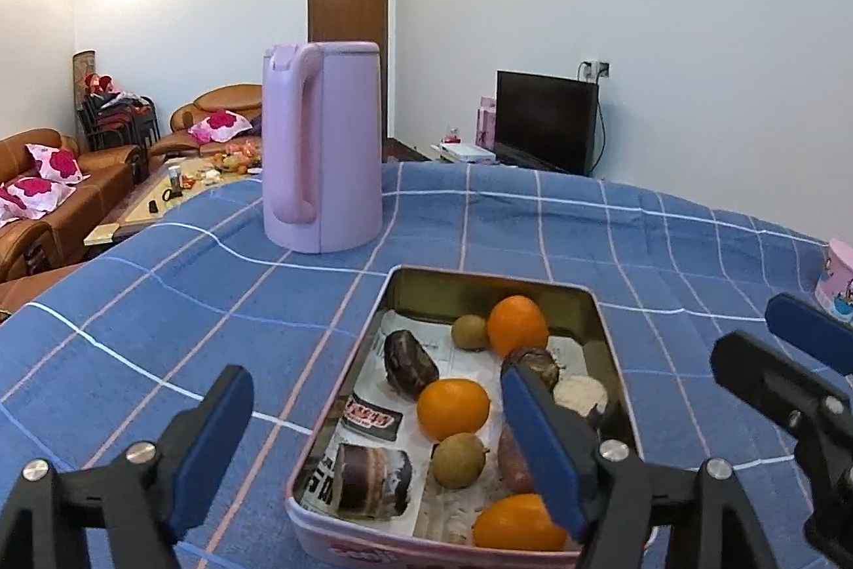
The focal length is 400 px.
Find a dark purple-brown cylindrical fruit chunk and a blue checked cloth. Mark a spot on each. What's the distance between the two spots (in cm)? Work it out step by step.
Dark purple-brown cylindrical fruit chunk: at (411, 368), depth ≈ 21.9 cm
Blue checked cloth: at (90, 372), depth ≈ 21.5 cm
Gap across the image ≈ 21.4 cm
Depth gap = 21.9 - 21.5 = 0.4 cm
Distance = √(gap across the image² + depth gap²) = √(21.4² + 0.4²) = 21.4 cm
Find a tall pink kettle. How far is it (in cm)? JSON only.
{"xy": [323, 203], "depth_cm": 39.0}
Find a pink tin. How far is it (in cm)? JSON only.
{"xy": [421, 294], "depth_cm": 29.6}
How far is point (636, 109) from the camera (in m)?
1.306
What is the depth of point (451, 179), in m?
0.488
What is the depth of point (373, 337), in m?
0.252
